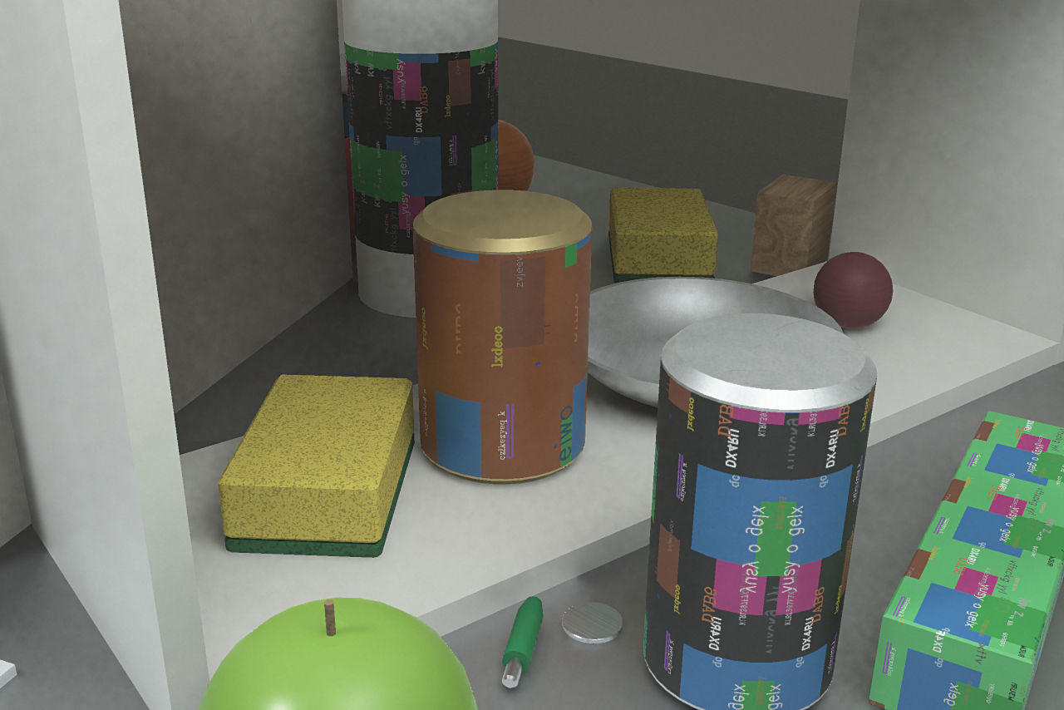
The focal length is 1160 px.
Prompt: How wide is the coin @ (592,623) where the fingers would close on it? [m] Tell me briefly.
Response: Something like 0.022 m.

Prompt: Out of the plug @ (522,641) and the can @ (754,509), which is closer in? Tell me briefly.
Response: The can, by the look of it.

Prompt: How far off is the sponge @ (319,467) from whoever took this picture? [m] Answer in a sentence.
Response: I'd estimate 0.443 m.

